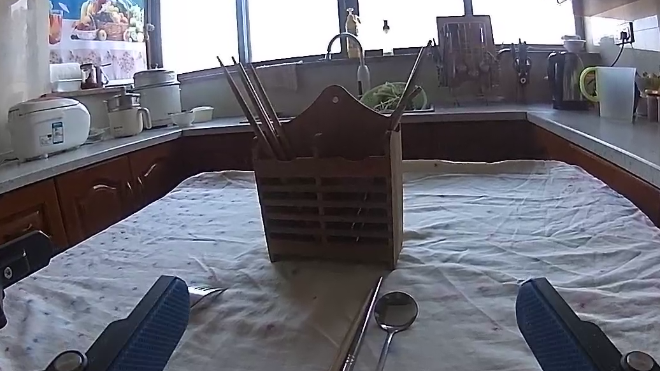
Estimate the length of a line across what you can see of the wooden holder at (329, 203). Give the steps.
Actual size ≈ 19.0 cm
Opposite edges: (325, 88), (329, 260)
Apparent size = √((329 − 325)² + (260 − 88)²) = 172 px
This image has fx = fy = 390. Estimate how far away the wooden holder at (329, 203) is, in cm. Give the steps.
Distance from the camera = focal length × actual size ÷ apparent size = 390 × 19.0 ÷ 172 = 43.1 cm
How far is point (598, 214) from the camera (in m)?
0.445
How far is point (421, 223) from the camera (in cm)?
50.2
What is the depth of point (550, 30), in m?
1.878
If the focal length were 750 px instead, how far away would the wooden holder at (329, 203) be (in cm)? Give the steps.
Distance from the camera = focal length × actual size ÷ apparent size = 750 × 19.0 ÷ 172 = 82.8 cm
